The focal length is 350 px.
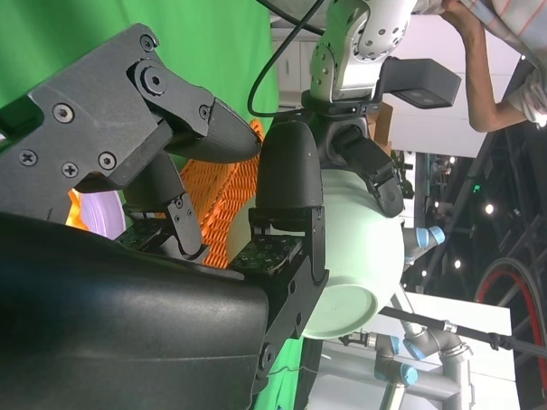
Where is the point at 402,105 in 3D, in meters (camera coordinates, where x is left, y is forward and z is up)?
(-0.991, 2.683, 0.766)

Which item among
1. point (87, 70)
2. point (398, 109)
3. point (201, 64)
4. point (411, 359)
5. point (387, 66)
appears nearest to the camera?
point (87, 70)

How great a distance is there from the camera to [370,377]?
1630mm

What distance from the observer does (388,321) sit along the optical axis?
1990 millimetres

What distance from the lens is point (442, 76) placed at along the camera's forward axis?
367 millimetres

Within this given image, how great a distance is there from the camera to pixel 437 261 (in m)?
5.83

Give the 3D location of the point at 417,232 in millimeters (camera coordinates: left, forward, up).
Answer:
(-565, 1372, -108)

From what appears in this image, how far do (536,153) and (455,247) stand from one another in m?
1.90

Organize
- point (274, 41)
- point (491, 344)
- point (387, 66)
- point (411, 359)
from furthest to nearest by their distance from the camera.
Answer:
1. point (274, 41)
2. point (411, 359)
3. point (491, 344)
4. point (387, 66)

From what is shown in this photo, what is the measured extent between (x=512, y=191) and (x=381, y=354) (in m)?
4.89

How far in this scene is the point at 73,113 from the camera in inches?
3.51

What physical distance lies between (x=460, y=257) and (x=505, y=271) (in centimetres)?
67.6

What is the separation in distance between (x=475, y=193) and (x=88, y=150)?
648.0 centimetres

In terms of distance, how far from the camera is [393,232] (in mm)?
358

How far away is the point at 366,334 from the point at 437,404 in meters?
0.48

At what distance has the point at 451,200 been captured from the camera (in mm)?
5727

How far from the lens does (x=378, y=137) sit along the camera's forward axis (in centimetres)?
266.8

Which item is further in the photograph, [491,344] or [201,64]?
[491,344]

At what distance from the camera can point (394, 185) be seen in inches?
13.34

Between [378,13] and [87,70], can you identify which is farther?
[378,13]

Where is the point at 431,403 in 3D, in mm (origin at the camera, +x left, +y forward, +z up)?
(-728, 1584, -914)

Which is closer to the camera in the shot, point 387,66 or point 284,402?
point 387,66

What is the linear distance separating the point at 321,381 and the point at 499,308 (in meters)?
1.09
